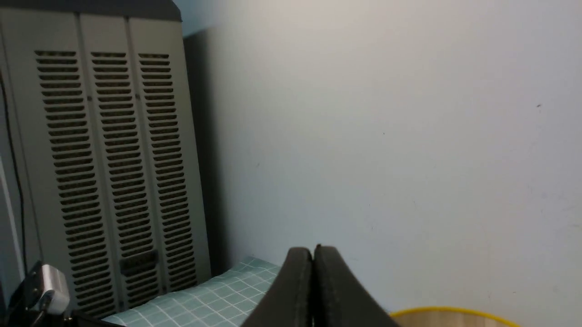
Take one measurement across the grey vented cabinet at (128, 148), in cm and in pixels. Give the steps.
Actual span: about 35.9 cm
Opposite edges: (18, 162), (195, 140)
Apparent span = sqrt((195 - 18)^2 + (162 - 140)^2) = 178 px
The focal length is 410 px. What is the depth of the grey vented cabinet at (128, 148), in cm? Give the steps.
Depth = focal length * actual span / apparent span = 410 * 35.9 / 178 = 82.7 cm
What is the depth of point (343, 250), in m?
0.85
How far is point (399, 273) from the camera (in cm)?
76.7
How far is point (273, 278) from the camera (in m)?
0.96
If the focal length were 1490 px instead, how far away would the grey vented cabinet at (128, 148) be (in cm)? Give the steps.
Depth = focal length * actual span / apparent span = 1490 * 35.9 / 178 = 300.5 cm
